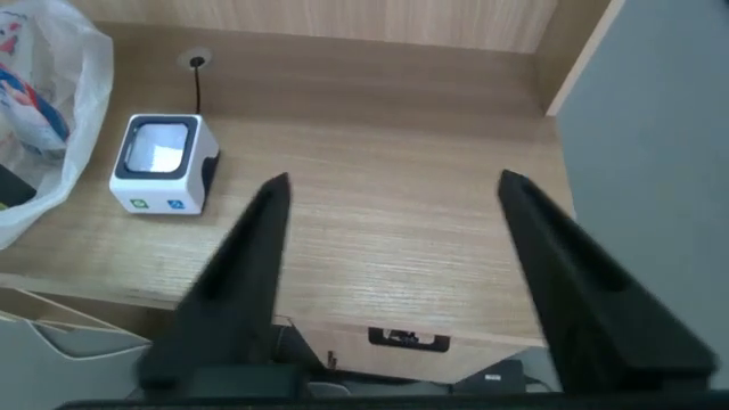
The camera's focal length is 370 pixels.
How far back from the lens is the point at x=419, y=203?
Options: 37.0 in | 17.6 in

17.6 in

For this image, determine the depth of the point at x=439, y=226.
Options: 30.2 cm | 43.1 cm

43.1 cm

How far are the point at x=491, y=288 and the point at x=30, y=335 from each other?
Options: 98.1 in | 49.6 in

49.6 in

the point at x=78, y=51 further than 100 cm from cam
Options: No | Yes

No

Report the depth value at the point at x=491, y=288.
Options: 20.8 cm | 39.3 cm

39.3 cm

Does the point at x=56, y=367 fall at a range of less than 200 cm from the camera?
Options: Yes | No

Yes

